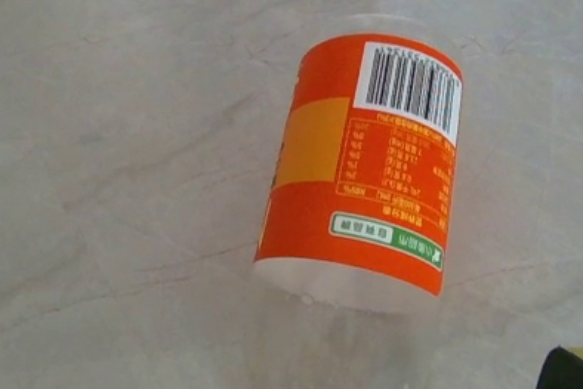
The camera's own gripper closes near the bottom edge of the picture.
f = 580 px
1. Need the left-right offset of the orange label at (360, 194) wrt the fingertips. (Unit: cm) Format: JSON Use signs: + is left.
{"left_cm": -3.2}
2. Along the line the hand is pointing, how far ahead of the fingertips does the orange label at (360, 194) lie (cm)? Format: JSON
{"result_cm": 7.4}
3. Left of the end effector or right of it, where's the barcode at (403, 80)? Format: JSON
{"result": "right"}
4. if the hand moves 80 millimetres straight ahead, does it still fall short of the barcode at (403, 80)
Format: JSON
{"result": true}
